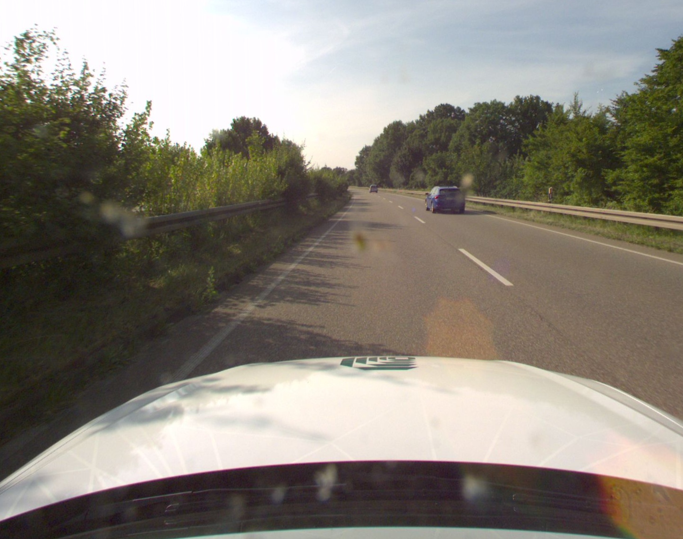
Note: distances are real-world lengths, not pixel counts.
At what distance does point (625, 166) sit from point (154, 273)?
58.7 ft

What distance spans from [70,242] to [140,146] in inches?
65.5

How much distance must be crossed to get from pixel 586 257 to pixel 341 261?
4.97 meters

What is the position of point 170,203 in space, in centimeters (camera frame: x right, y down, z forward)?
(-306, -122, 841)

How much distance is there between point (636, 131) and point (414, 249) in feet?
36.5

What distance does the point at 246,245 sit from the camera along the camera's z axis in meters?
10.3

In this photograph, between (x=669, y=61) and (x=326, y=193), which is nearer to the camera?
(x=669, y=61)

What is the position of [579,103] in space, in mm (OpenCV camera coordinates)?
(11984, -8147, 21153)

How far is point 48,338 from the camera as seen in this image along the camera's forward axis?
4.33m

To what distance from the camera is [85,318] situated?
4949 millimetres

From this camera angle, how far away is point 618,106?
20240 millimetres

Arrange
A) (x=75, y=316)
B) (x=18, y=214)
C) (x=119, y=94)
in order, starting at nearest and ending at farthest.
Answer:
(x=18, y=214)
(x=75, y=316)
(x=119, y=94)

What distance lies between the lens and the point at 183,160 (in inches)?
339

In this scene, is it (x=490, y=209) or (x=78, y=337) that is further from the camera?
(x=490, y=209)

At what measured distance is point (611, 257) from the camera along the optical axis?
895 centimetres

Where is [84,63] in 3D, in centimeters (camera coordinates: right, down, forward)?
(-303, -240, 527)

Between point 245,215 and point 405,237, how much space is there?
4.73 meters

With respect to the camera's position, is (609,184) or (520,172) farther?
(520,172)

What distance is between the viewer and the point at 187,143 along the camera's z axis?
868 cm

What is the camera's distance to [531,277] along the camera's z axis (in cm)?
738

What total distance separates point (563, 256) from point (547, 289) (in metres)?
3.12

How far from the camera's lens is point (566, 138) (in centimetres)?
2118

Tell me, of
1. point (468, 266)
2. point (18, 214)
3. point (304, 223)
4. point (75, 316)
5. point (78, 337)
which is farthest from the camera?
point (304, 223)
